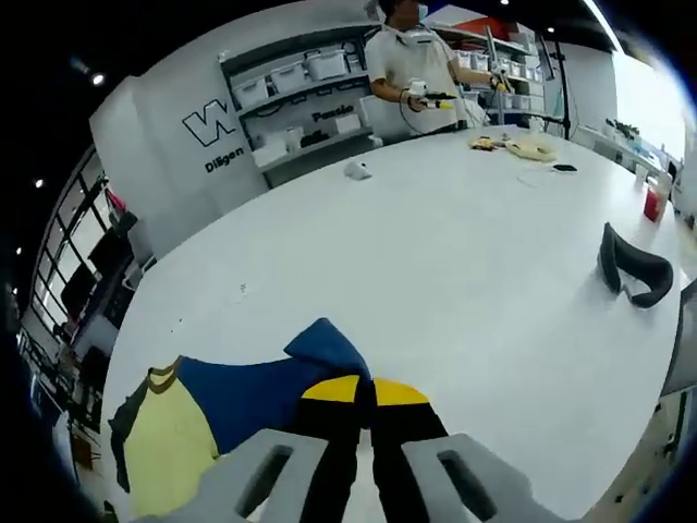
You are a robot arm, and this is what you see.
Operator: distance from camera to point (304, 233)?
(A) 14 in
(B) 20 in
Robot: B
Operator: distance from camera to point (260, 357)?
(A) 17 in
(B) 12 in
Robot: B
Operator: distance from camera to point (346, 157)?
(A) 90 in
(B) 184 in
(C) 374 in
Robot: A
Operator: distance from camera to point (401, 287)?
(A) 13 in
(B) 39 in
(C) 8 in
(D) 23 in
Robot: A
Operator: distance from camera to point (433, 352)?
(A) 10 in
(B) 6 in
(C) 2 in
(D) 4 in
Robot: A
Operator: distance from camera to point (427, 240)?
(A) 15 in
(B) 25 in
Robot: A
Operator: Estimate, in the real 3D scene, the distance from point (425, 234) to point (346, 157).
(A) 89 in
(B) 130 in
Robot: A
